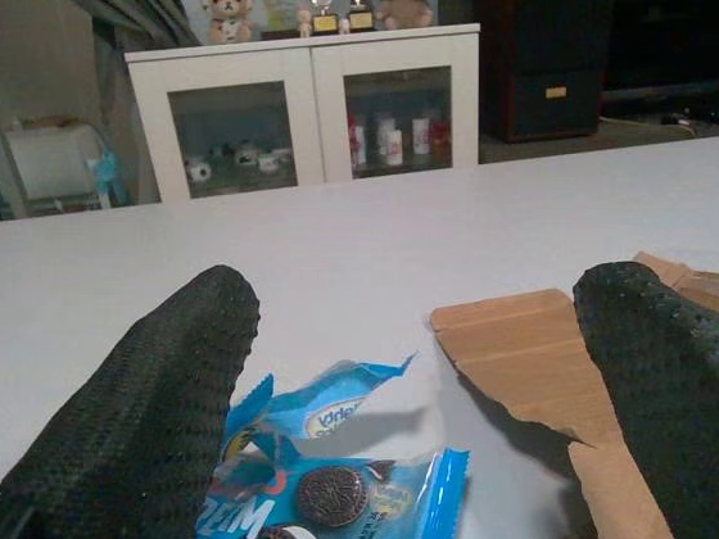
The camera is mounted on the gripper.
- Estimate the real-world distance between the cardboard box at (525, 348) and the blue cookie wrapper at (334, 499).
- My estimate is 140 millimetres.
- Determine whether the blue cookie wrapper at (334, 499) is positioned farther from the camera than the cardboard box at (525, 348). (yes/no)
- No.
- Guess how far point (234, 82) is from the lens.
- About 1038 millimetres from the camera.
- How far does point (688, 349) lie from the point of view of this shot?
- Roughly 68 millimetres from the viewpoint.
- Where along the depth axis is point (415, 321), counting from the camera?
- That's 344 millimetres.
